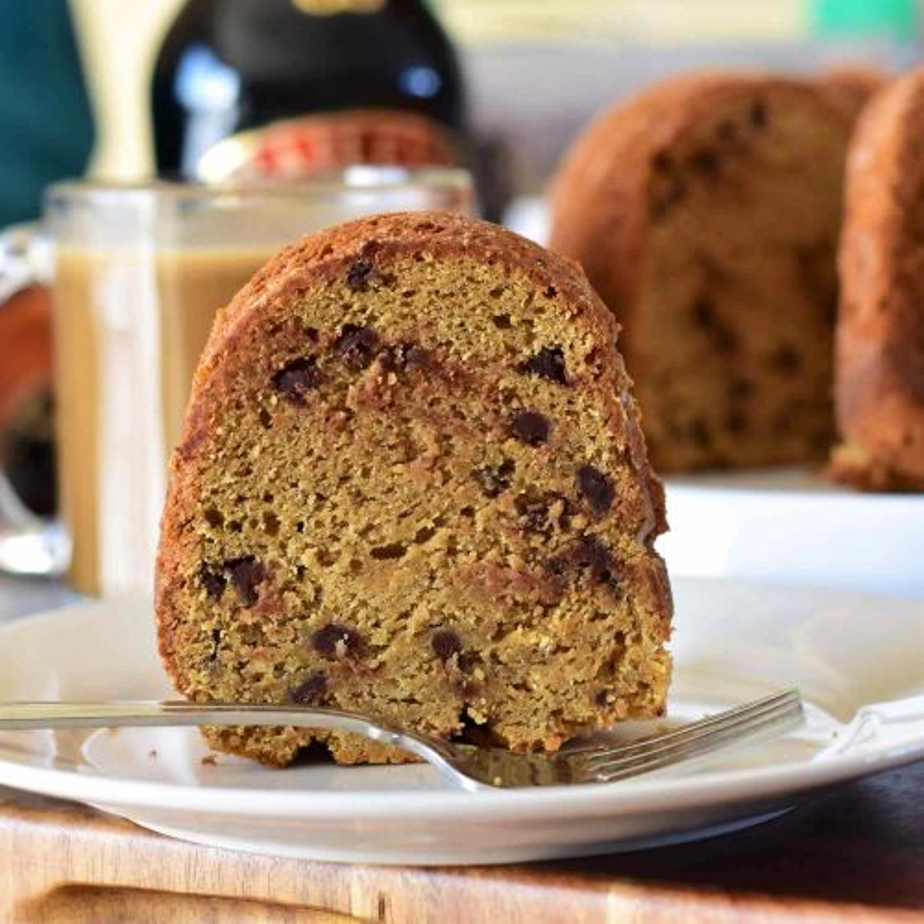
measured depth of the bottle label located at 329,146: 781mm
sensor-to-chocolate chip located at 586,560 distance: 492mm
max dimension of the chocolate chip located at 586,560: 10mm
